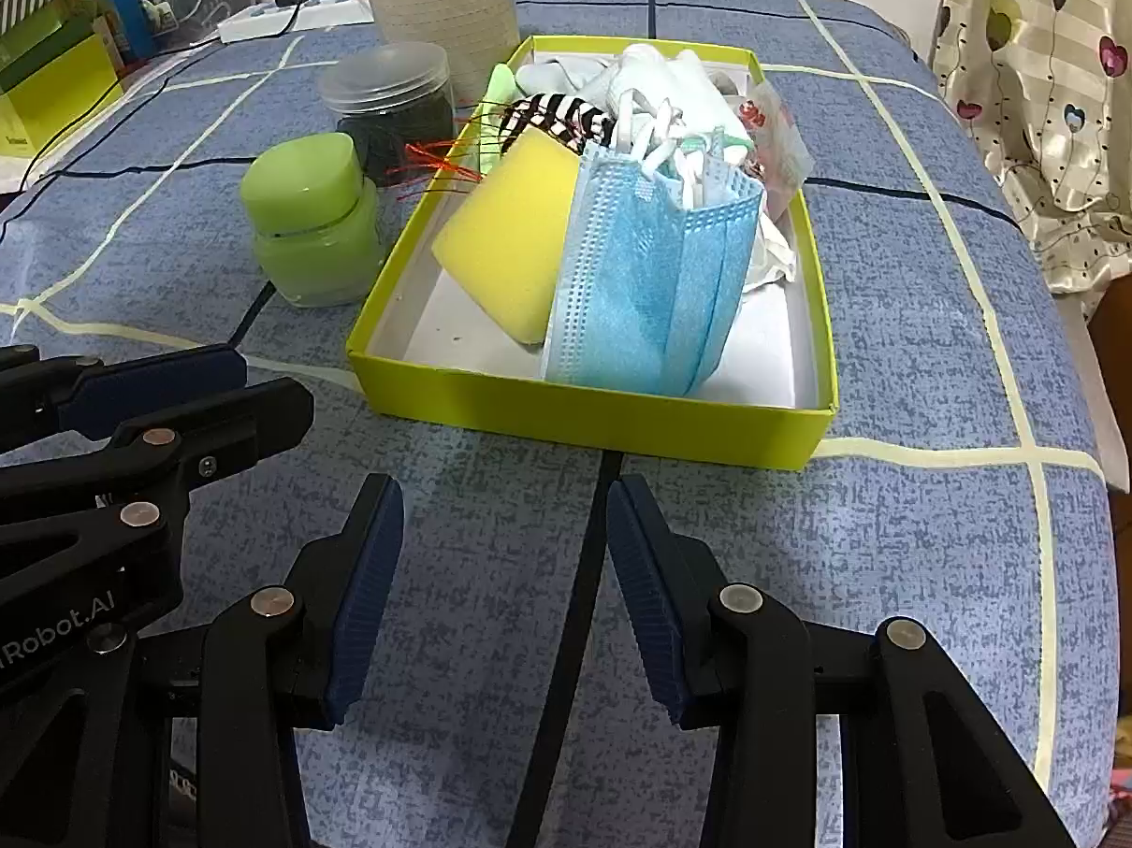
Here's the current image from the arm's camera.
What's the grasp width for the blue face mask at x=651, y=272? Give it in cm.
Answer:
4.9 cm
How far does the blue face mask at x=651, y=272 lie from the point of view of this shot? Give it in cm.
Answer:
14.1 cm
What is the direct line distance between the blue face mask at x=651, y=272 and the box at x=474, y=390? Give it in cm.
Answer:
6.4 cm
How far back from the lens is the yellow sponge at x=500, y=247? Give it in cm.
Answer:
18.6 cm
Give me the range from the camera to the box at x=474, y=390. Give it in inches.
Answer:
6.8 in
